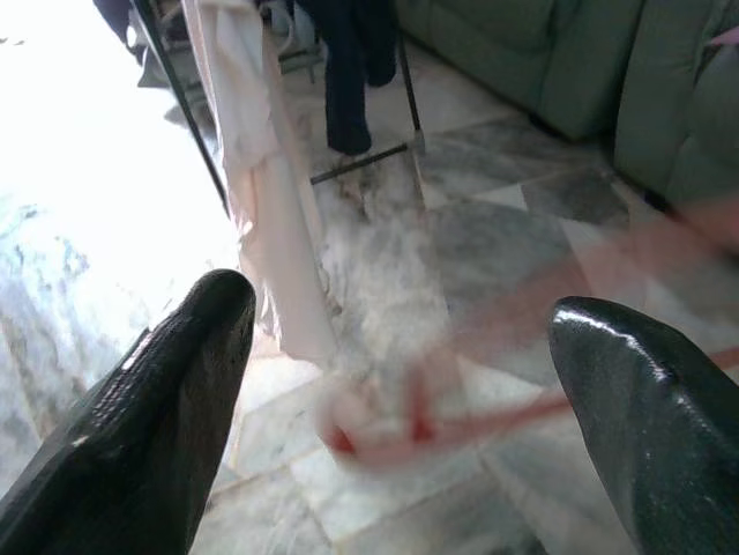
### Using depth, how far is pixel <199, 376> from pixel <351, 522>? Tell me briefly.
~75.2 cm

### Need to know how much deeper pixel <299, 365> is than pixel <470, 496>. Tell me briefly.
17.0 cm farther.

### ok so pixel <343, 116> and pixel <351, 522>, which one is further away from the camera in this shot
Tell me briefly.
Pixel <351, 522> is deeper.

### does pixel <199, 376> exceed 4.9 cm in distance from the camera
yep

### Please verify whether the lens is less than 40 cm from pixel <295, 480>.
nope

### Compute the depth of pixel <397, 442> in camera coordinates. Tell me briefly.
Around 80.3 cm.

